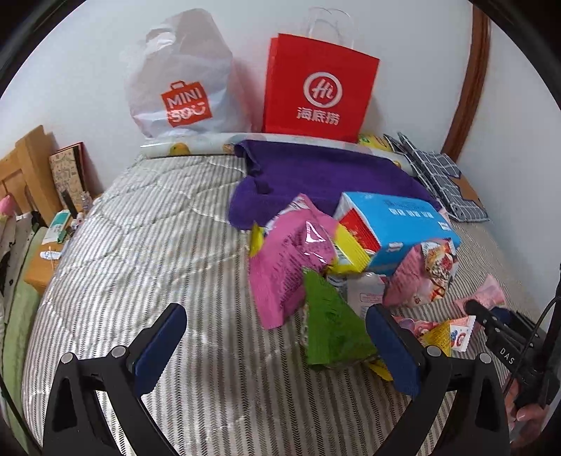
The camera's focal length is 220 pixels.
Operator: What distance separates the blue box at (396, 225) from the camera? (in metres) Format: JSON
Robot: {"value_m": 0.189}
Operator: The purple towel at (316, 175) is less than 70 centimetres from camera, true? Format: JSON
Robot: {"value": true}
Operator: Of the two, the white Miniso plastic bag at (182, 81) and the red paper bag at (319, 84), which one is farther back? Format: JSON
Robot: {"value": "red paper bag"}
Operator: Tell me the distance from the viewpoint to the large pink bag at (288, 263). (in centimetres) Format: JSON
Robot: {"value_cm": 15.6}
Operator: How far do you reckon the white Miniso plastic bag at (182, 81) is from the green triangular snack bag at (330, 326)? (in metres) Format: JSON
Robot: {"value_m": 0.431}
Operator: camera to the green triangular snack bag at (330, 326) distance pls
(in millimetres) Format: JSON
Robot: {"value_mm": 108}
